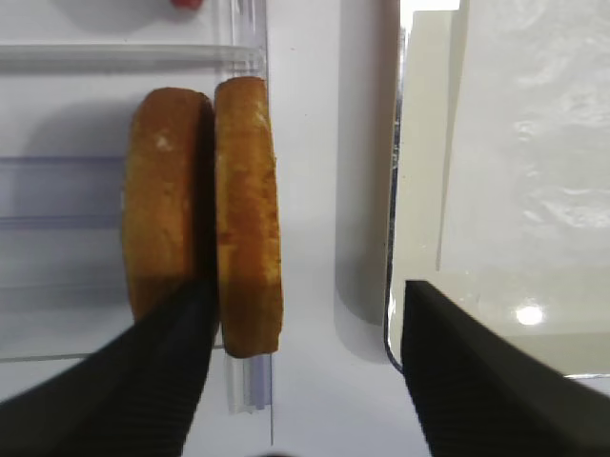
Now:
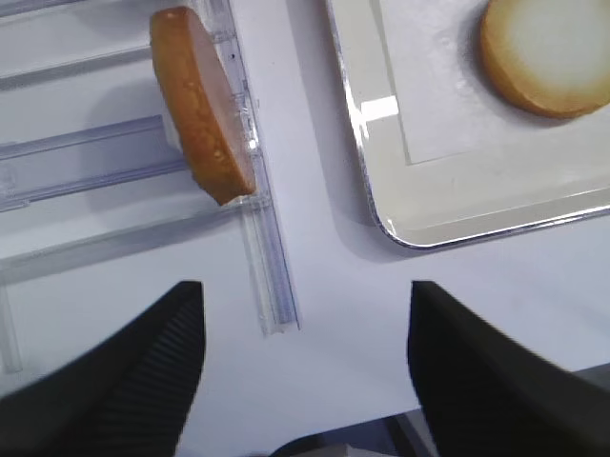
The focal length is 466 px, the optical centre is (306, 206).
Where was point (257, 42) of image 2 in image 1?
[287, 83]
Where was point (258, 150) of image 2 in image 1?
hidden
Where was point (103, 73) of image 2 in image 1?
[64, 83]
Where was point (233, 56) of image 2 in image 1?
hidden
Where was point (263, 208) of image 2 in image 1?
hidden
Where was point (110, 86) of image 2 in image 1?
[73, 102]
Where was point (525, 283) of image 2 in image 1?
hidden
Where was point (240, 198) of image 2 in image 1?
hidden
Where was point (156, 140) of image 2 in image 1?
hidden
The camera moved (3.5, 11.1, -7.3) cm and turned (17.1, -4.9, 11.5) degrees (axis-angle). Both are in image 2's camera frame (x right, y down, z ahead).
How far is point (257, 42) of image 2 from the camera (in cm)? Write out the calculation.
In image 1: (287, 83)
Lens distortion: small
With the camera's turn undone = (287, 83) rotated by (-17.1, 4.9, -11.5) degrees = (317, 226)
Parallax in y = 226 − 42 = 184 px
Pixels from centre = 226 − 206 = 20 px
Depth = (focal length × move down − pixels from centre × move ahead) / parallax = (466 × 11.1 − 20 × (-7.3)) / 184 = (5172.6 − (-146)) / 184 = 5318.6 / 184 = 28.9 cm
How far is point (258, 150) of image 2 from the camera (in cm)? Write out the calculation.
In image 1: hidden, so can't triangulate
Estimated depth ≈ 28.7 cm
